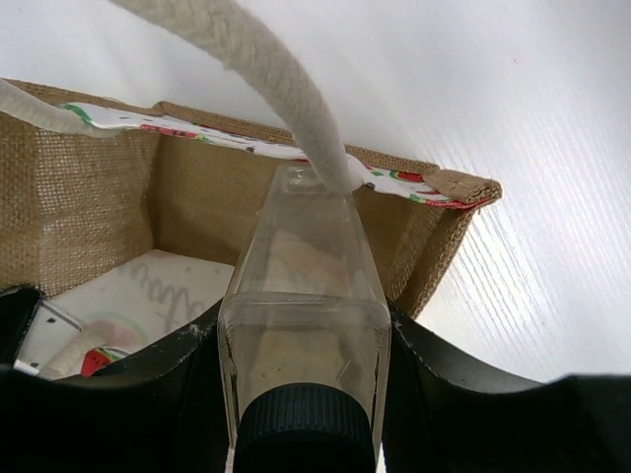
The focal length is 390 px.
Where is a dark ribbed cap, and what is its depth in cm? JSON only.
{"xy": [306, 428], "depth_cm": 8.1}
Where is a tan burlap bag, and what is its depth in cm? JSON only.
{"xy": [89, 204], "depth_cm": 22.4}
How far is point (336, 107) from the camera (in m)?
0.279
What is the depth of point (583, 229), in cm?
26.9
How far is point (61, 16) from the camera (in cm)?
29.7
